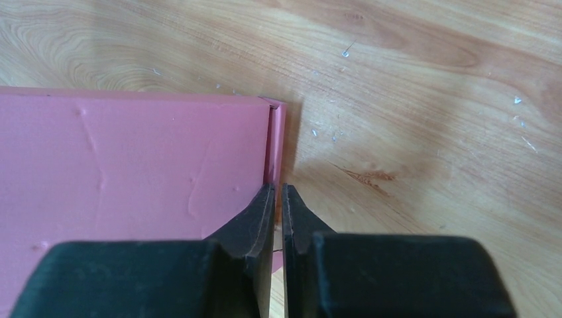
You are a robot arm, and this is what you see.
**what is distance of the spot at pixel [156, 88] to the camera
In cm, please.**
19.1 cm

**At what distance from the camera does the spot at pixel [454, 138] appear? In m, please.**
0.118 m

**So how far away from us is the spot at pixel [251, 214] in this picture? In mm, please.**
99 mm

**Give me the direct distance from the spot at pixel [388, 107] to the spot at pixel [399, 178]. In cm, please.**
3.3 cm

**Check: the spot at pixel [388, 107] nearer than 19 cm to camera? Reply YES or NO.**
YES

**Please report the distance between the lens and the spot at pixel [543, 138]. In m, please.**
0.105 m

